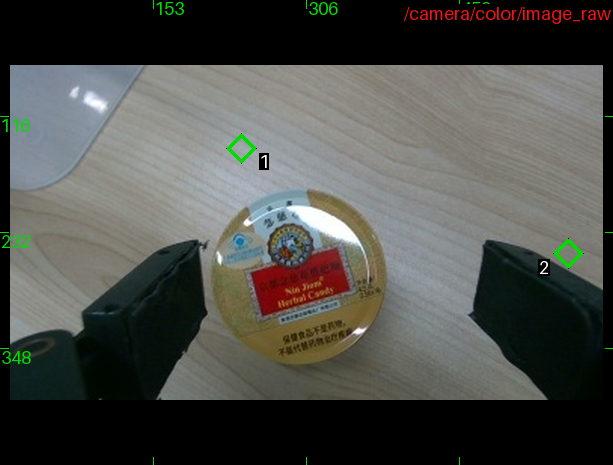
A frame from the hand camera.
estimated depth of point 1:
16 cm
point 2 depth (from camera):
16 cm
